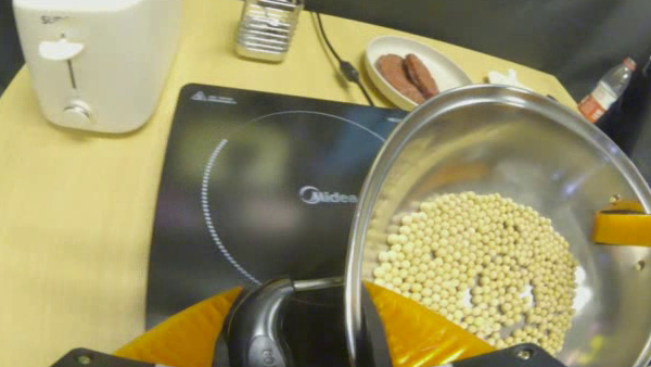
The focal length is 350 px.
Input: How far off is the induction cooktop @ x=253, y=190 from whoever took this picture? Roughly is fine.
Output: around 29 centimetres
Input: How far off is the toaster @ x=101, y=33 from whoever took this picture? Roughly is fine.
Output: around 20 centimetres
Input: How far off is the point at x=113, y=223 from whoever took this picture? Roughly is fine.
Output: around 27 centimetres
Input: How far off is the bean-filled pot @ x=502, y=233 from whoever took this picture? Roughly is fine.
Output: around 24 centimetres
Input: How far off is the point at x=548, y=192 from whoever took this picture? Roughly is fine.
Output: around 25 centimetres
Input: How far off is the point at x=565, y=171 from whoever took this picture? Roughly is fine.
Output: around 24 centimetres
